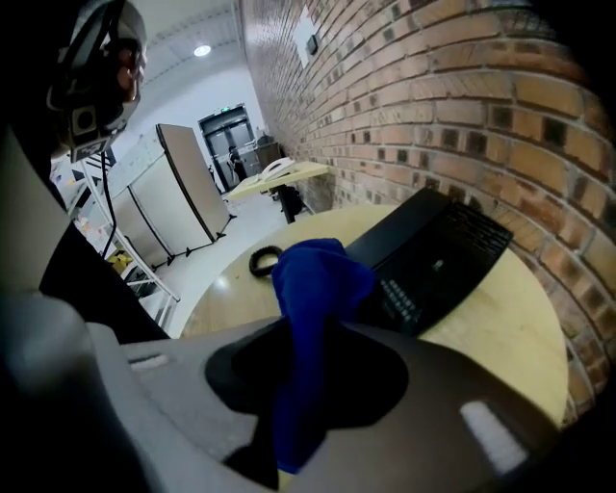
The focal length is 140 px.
What distance is pixel [371, 131] from the camera at? Answer: 423 mm
So which is further, pixel [271, 116] or pixel [319, 133]? Answer: pixel [271, 116]
What distance separates pixel [402, 178] from the blue cloth @ [318, 280]? Answer: 468 mm
